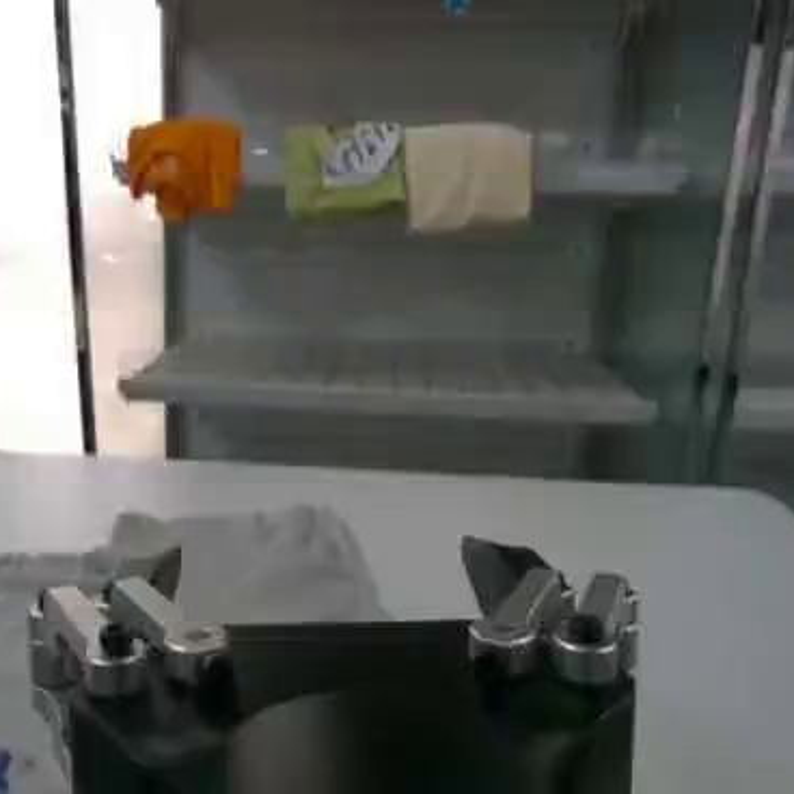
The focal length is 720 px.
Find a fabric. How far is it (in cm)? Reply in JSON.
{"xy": [467, 160], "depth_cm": 109.0}
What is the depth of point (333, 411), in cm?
120.1
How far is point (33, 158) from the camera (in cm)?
177.6
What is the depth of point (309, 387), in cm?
121.4
